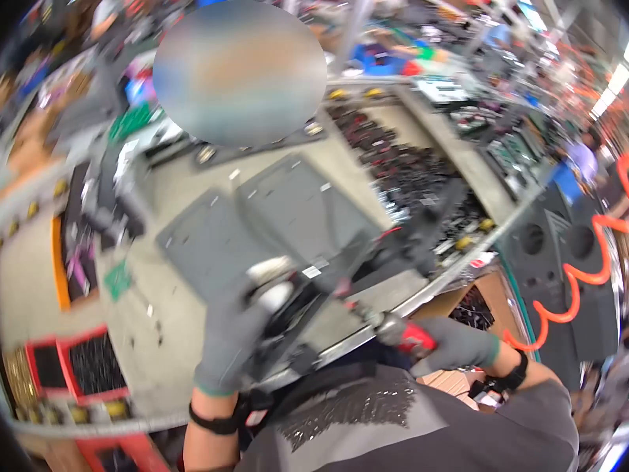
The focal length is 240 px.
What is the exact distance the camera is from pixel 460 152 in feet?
2.039

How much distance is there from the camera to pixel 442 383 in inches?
21.76

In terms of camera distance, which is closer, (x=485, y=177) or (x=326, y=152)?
(x=326, y=152)

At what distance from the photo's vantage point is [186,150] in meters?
0.417

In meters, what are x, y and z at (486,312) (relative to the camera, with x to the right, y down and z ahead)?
(0.654, 0.294, 0.717)

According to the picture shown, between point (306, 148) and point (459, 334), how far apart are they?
43.7cm

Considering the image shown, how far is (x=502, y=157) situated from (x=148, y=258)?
3.370 feet

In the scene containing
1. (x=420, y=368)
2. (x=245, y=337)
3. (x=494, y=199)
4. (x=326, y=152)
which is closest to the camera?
(x=245, y=337)

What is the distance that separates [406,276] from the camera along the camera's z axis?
444mm

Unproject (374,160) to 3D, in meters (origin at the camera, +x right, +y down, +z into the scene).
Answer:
(0.162, -0.207, 0.625)

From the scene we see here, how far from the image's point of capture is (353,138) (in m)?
0.625

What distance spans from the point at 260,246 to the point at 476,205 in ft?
2.180

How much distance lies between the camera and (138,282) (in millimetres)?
324

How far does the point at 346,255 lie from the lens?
311 millimetres

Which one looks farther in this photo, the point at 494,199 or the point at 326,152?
the point at 494,199

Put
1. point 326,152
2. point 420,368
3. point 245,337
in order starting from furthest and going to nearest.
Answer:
1. point 326,152
2. point 420,368
3. point 245,337

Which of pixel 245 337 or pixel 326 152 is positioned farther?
pixel 326 152

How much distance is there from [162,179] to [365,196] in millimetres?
413

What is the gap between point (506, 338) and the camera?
0.619m

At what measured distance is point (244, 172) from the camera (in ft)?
1.414

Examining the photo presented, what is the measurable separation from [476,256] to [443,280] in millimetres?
163

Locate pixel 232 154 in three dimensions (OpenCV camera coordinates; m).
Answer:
(-0.168, -0.165, 0.452)

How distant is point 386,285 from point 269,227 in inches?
9.19
